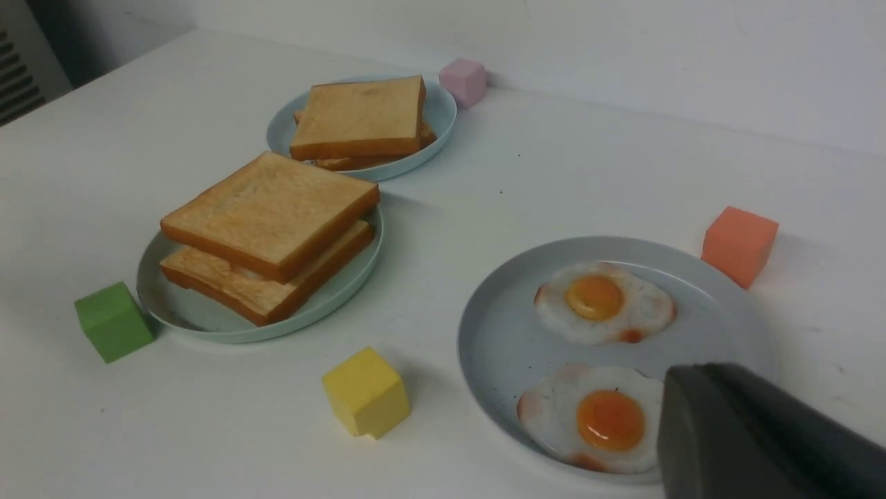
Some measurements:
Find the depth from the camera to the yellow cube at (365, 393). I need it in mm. 352 mm
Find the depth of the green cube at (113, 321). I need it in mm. 422 mm
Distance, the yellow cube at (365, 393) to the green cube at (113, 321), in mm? 194 mm
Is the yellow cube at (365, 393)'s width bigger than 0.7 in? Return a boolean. true
